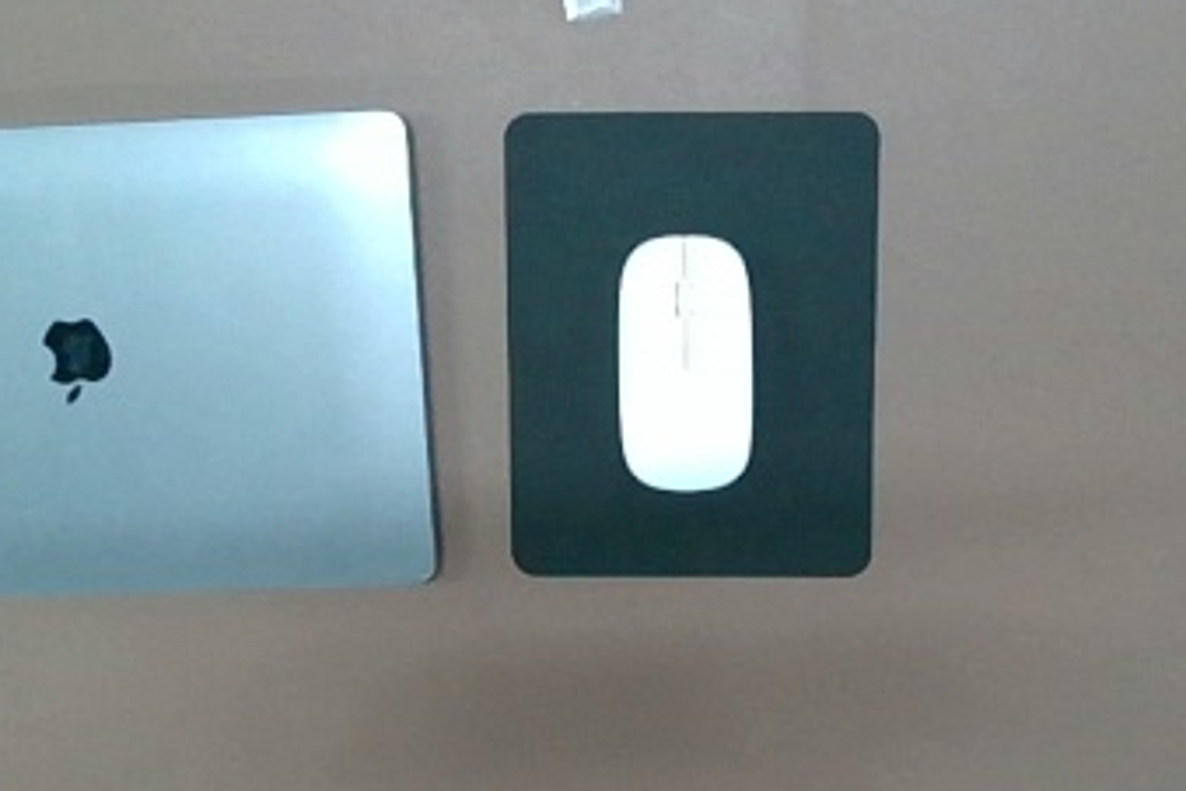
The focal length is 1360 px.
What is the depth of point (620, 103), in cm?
59.1
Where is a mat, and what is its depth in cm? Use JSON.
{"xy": [690, 502], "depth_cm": 61.6}
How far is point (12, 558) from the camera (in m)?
0.622
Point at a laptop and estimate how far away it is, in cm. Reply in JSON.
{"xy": [89, 355], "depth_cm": 60.5}
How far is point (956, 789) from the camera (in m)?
0.634
